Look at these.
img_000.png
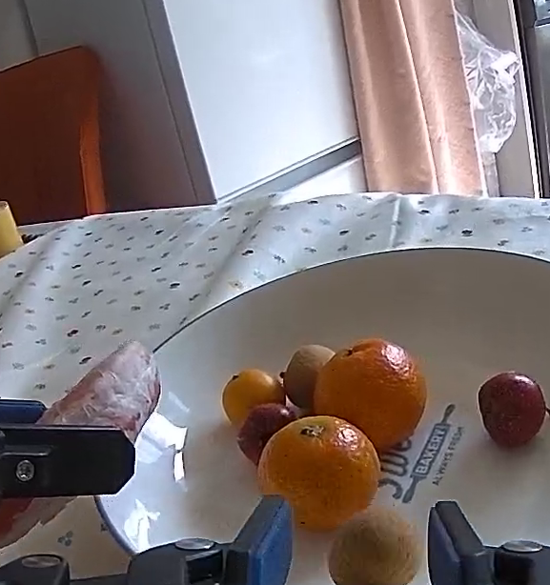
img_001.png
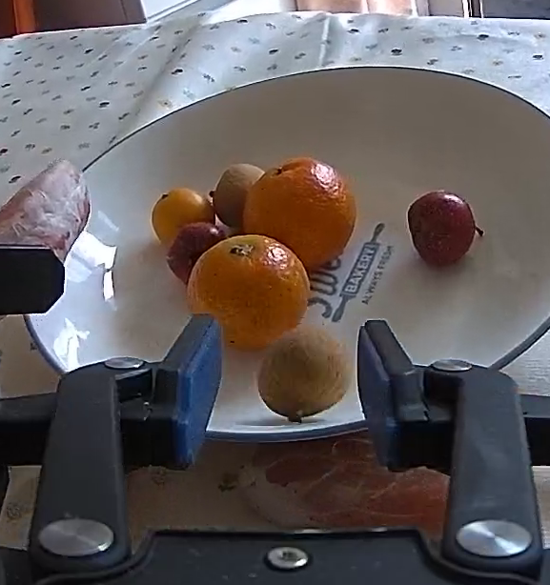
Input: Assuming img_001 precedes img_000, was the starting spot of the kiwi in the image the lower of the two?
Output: no
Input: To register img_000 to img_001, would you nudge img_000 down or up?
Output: up
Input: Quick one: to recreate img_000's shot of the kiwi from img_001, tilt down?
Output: no
